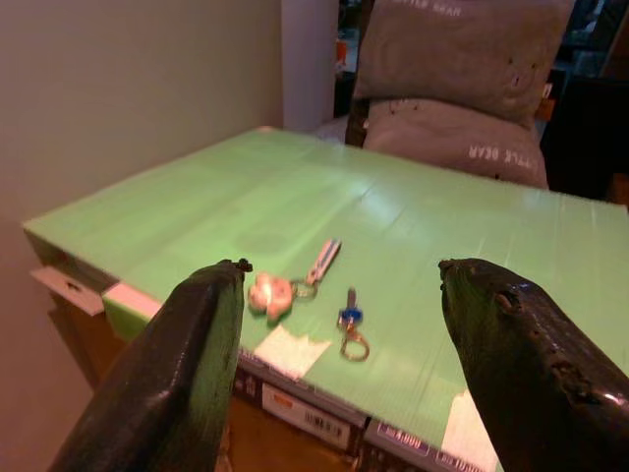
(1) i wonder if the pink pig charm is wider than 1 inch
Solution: yes
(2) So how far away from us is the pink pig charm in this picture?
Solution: ~13.4 inches
